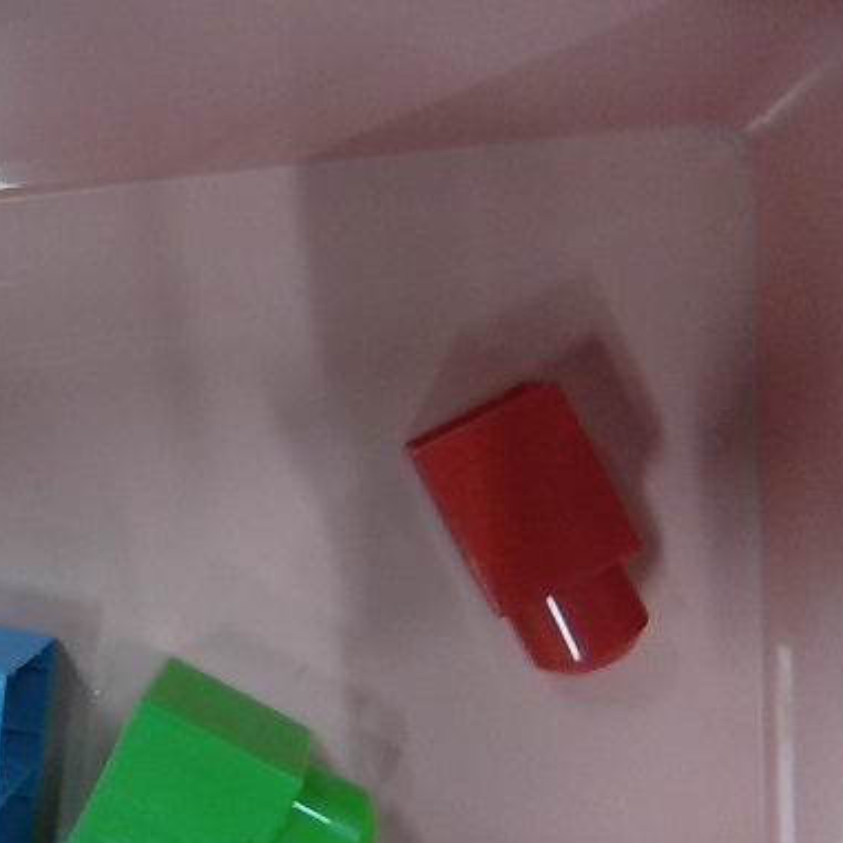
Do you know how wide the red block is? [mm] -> 32 mm
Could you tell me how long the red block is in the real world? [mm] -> 59 mm
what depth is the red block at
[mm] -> 211 mm
